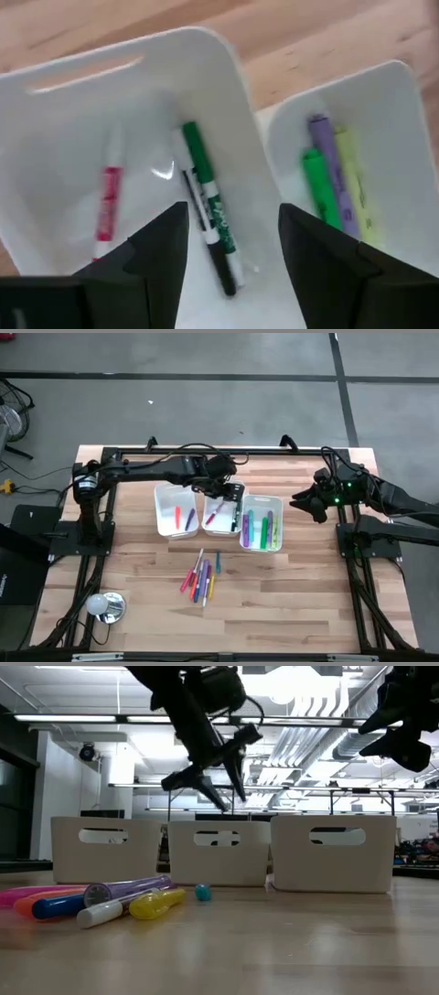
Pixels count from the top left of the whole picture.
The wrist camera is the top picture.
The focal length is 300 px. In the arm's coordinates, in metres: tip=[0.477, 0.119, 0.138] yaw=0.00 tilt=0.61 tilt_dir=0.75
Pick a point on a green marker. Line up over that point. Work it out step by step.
Green marker: pixel (208, 196)
Going straight down, the gripper lands at: (153, 202)
Offset right in the picture: about 0.039 m
Offset up in the picture: about 0.004 m
Picture right, in the arm's axes = (cos(yaw), sin(yaw)) = (cos(0.00), sin(0.00)) = (1.000, 0.000)
Picture up, in the arm's axes = (-sin(yaw), cos(yaw)) = (0.000, 1.000)
Move = offset right * picture right + offset up * picture up = 0.039 * (1.000, 0.000) + 0.004 * (0.000, 1.000) = (0.039, 0.004) m
New position = tip + move = (0.477, 0.119) + (0.039, 0.004) = (0.516, 0.123) m
Distance to move = sqrt(0.039^2 + 0.004^2) = 0.039 m
Already lined up (within 0.02 m)? 0.039 >= 0.02, so no
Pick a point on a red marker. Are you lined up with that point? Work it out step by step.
Red marker: pixel (108, 203)
Going straight down, the gripper lands at: (153, 202)
Offset right in the picture: about -0.032 m
Offset up in the picture: about 0.000 m
Picture right, in the arm's axes = (cos(yaw), sin(yaw)) = (cos(0.00), sin(0.00)) = (1.000, 0.000)
Picture up, in the arm's axes = (-sin(yaw), cos(yaw)) = (0.000, 1.000)
Move = offset right * picture right + offset up * picture up = -0.032 * (1.000, 0.000) + 0.000 * (0.000, 1.000) = (-0.032, 0.000) m
New position = tip + move = (0.477, 0.119) + (-0.032, 0.000) = (0.445, 0.119) m
Distance to move = sqrt((-0.032)^2 + 0.000^2) = 0.032 m
Lined up (within 0.02 m)? 0.032 >= 0.02, so no
